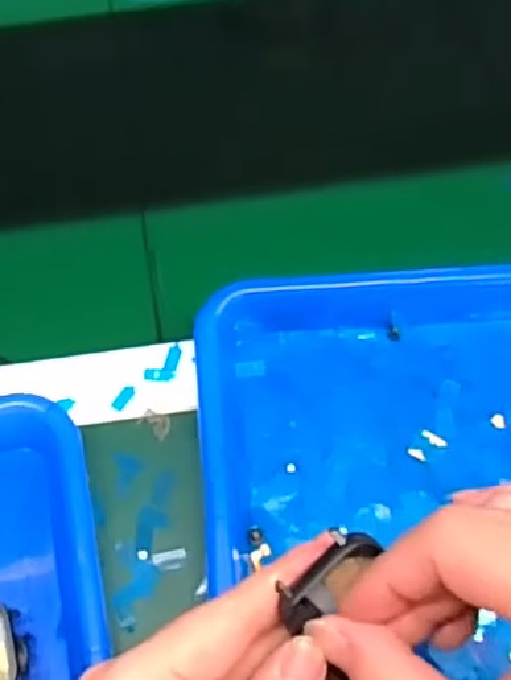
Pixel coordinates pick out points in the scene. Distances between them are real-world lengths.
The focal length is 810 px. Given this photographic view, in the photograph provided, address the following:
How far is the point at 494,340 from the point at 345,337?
7.6 cm

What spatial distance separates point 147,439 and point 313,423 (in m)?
0.082

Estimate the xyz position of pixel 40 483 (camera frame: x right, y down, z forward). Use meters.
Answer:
(-0.102, 0.067, 0.378)

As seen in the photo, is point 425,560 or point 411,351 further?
point 411,351

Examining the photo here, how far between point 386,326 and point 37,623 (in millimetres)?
223

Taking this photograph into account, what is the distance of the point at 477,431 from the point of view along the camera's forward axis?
16.02 inches

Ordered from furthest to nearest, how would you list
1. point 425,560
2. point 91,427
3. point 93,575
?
point 91,427
point 93,575
point 425,560

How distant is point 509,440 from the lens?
1.328 feet

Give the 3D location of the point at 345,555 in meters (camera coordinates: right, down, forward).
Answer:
(0.026, 0.063, 0.250)

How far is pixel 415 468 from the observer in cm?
39.3

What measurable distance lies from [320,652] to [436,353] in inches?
8.46

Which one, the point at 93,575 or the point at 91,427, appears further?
the point at 91,427

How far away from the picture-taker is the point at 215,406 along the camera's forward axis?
38.8cm

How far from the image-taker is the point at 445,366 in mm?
426

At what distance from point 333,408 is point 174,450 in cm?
8.1

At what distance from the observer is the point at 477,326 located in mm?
438

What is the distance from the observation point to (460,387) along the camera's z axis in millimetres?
419

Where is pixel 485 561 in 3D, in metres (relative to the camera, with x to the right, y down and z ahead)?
(0.056, 0.054, 0.212)

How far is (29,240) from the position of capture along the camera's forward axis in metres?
0.891

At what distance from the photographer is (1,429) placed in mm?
383

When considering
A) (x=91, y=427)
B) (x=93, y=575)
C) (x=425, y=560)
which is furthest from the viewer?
(x=91, y=427)

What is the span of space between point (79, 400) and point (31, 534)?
0.242 ft
